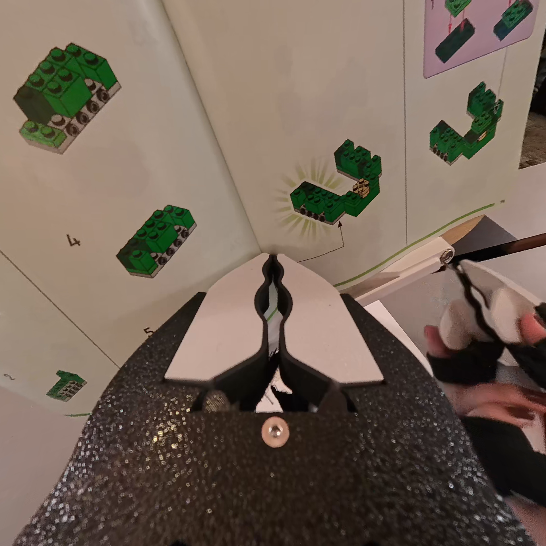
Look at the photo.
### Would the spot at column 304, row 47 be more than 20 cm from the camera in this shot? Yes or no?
no

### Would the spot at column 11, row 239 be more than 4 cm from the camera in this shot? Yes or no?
yes

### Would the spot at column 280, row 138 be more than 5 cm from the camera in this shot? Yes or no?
yes

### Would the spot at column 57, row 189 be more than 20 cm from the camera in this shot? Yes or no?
no

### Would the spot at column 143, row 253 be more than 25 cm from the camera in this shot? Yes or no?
no

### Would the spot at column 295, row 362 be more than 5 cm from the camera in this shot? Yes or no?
yes

